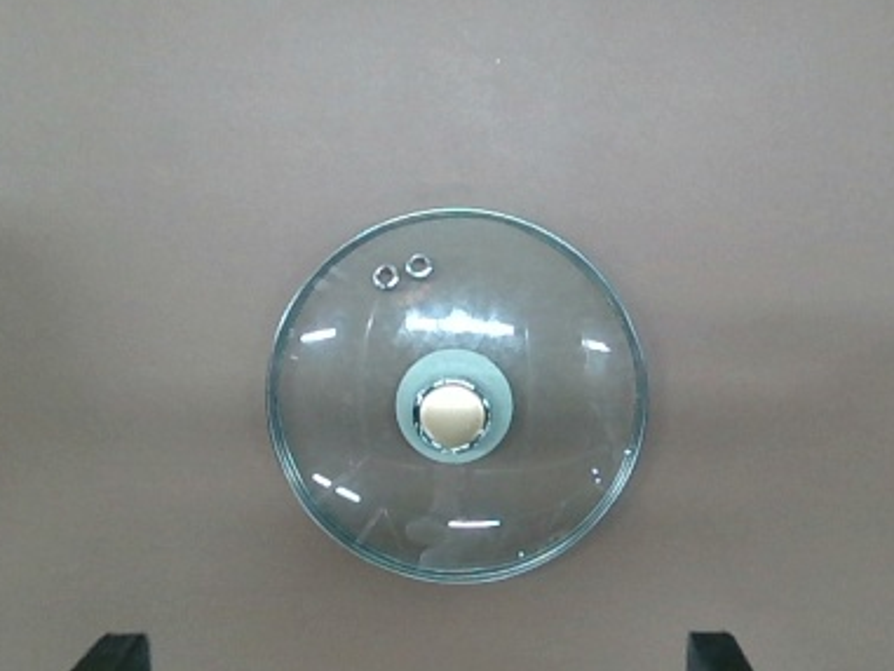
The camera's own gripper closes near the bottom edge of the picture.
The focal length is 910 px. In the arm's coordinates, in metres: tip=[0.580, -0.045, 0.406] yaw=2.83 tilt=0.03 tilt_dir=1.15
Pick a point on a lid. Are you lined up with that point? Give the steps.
Lid: at (458, 383)
Spot straight below the gripper: (465, 336)
Gap right in the image ≈ -0.004 m
Gap up in the image ≈ -0.027 m
Image right, in the arm's axes = (cos(yaw), sin(yaw)) = (cos(2.83), sin(2.83)) = (-0.952, 0.307)
Image up, in the arm's axes = (-sin(yaw), cos(yaw)) = (-0.307, -0.952)
Move = gap right · image right + gap up · image up = -0.004 · (-0.952, 0.307) + (-0.027) · (-0.307, -0.952) = (0.012, 0.024) m
Target = tip + move = (0.580, -0.045) + (0.012, 0.024) = (0.592, -0.021) m
Distance to move = √(0.012² + 0.024²) = 0.027 m
Lined up (within 0.02 m)? 0.027 ≥ 0.02, so no
